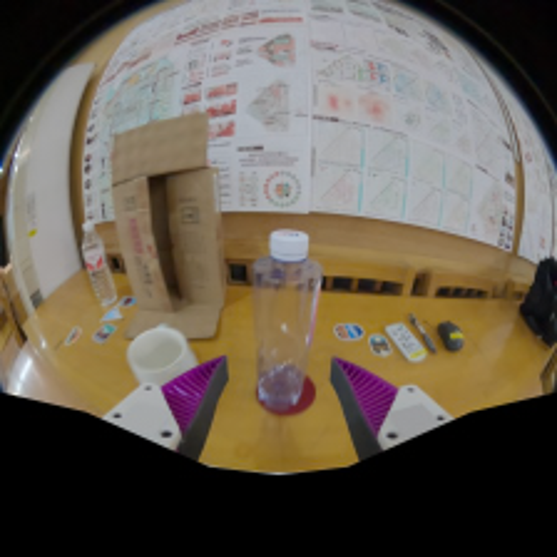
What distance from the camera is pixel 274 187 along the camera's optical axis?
1.580 feet

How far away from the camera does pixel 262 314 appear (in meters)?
0.19

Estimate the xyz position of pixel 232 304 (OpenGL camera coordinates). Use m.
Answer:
(-0.107, -0.062, -0.495)

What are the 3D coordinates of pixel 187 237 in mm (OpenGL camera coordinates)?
(-184, 81, -408)

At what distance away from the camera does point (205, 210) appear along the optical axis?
1.232ft

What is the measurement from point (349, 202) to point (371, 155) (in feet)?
0.44

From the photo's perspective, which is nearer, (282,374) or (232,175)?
(282,374)

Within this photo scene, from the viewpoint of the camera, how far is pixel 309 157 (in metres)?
0.44

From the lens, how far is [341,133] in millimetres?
407

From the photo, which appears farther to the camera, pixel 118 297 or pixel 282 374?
pixel 118 297

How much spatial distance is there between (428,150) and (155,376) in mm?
706

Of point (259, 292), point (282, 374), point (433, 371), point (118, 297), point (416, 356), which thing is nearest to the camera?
point (259, 292)

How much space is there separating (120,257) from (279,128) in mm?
706

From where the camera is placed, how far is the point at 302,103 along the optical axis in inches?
14.98

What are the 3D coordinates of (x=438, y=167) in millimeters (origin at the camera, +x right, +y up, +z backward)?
(421, 289, -393)

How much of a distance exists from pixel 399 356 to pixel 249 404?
280 mm

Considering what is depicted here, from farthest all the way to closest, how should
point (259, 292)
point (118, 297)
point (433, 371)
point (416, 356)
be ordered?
point (118, 297), point (416, 356), point (433, 371), point (259, 292)

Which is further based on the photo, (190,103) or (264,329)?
(190,103)

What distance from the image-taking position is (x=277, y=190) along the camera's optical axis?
0.48 meters

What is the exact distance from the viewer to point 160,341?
0.26 metres

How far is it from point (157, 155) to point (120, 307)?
385 mm

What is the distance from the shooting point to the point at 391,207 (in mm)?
469

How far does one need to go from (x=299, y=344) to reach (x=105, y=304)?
0.55 m
